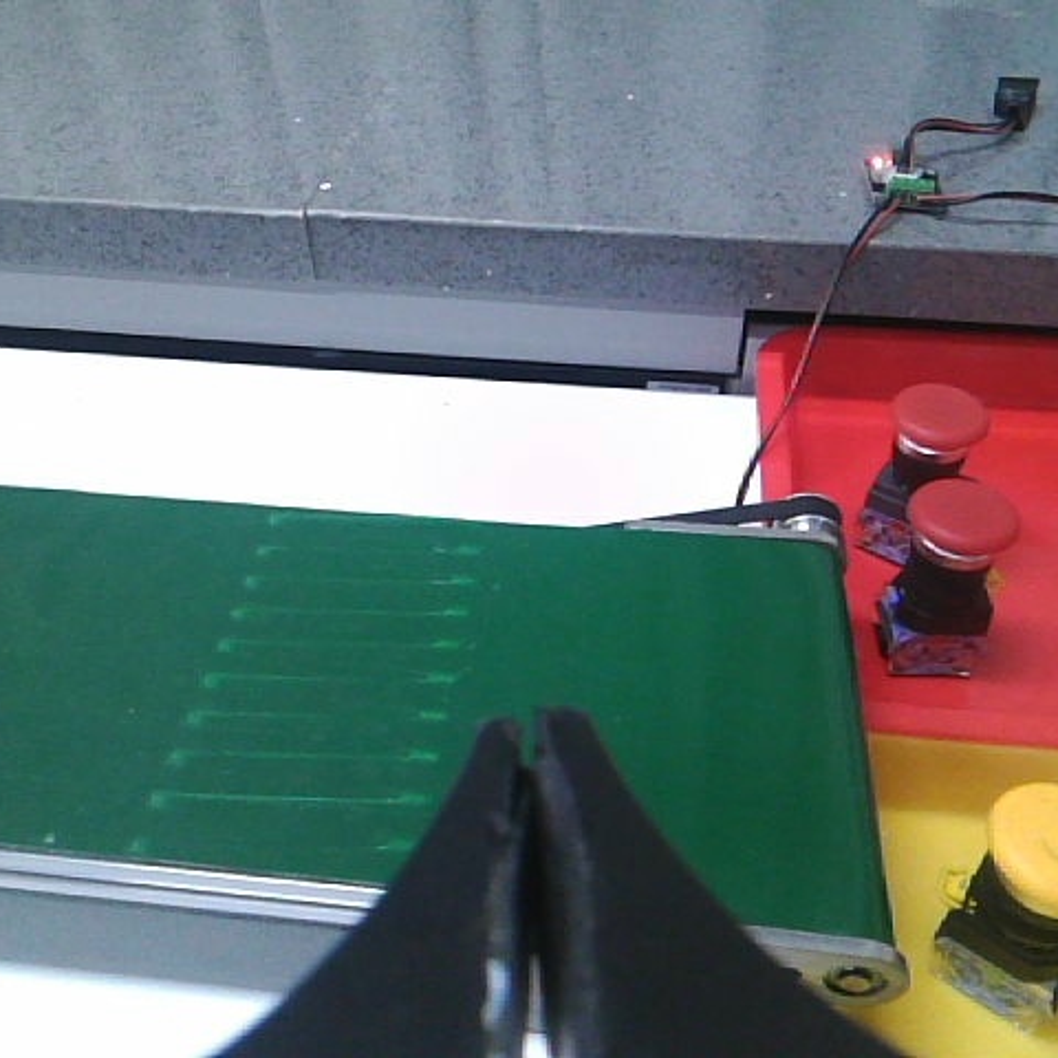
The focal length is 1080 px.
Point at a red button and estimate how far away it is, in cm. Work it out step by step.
Location: (937, 417)
Opposite edges: (893, 417), (988, 417)
Apparent size = 988 - 893 = 95 px
Actual size ≈ 3.6 cm
Distance from the camera = focal length × actual size / apparent size = 1080 × 3.6 / 95 = 40.9 cm
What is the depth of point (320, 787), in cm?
32.1
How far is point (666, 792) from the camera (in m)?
0.318
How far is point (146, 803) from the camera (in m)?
0.318
